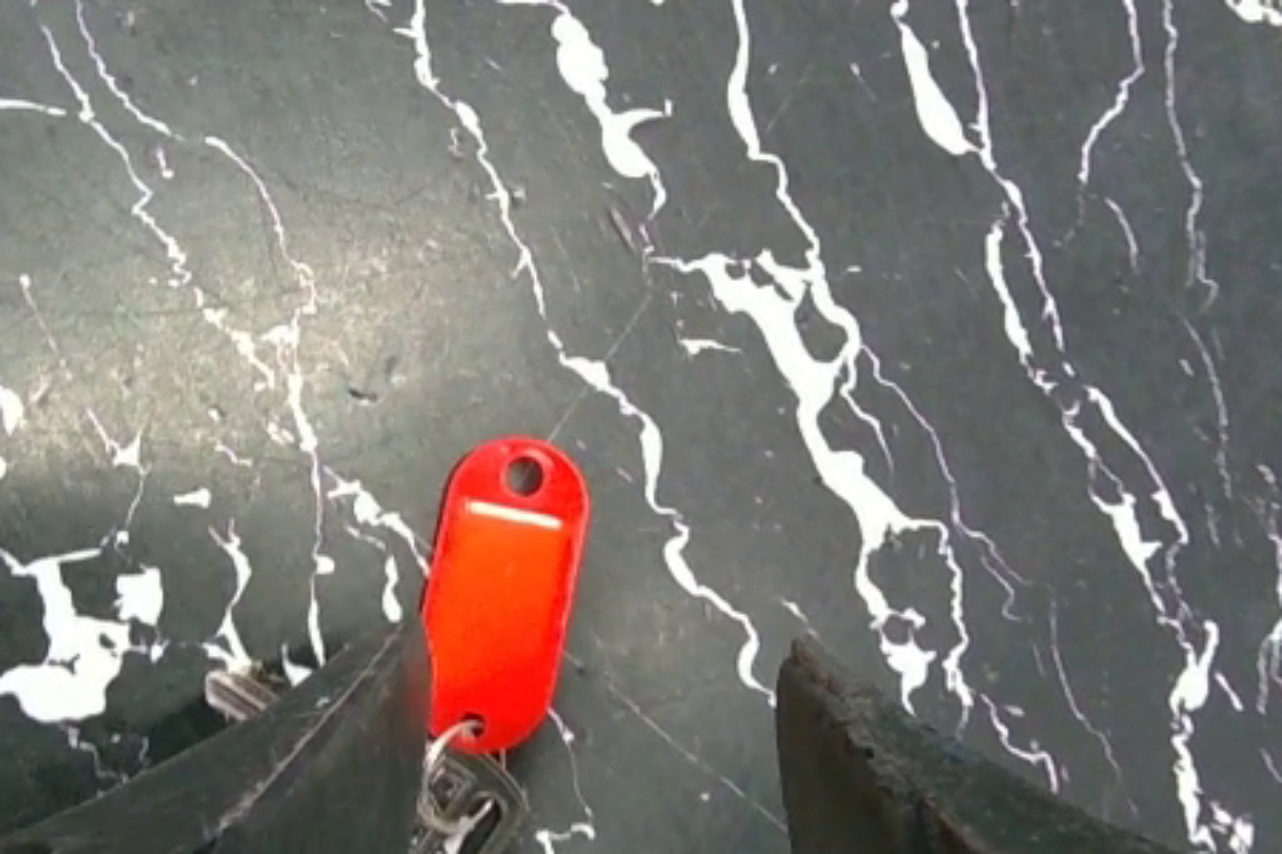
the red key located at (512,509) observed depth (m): 0.171
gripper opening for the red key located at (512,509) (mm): 22
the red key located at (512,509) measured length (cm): 4.8
